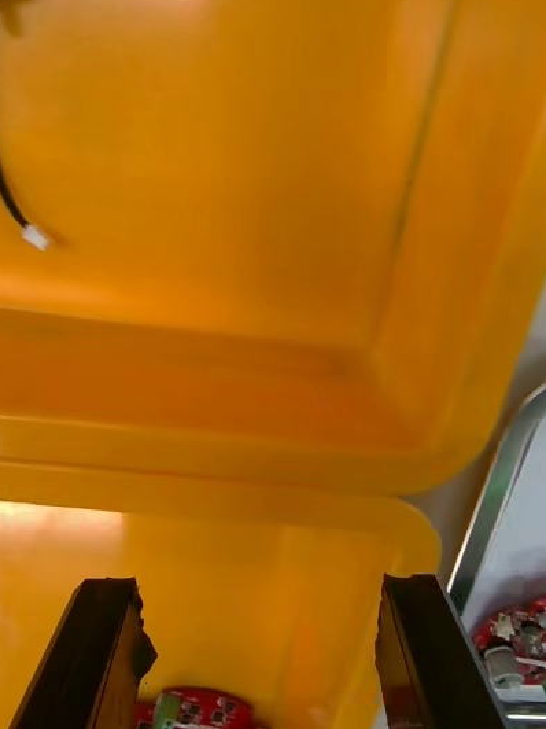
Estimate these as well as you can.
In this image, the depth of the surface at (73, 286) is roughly twenty centimetres.
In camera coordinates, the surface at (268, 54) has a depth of seventeen centimetres.
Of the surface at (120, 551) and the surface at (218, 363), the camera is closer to the surface at (218, 363).
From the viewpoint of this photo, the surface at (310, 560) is twenty-six centimetres away.
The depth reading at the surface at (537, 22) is thirteen centimetres.
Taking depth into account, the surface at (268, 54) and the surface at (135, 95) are five centimetres apart.
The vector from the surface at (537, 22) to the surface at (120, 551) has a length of twenty-five centimetres.
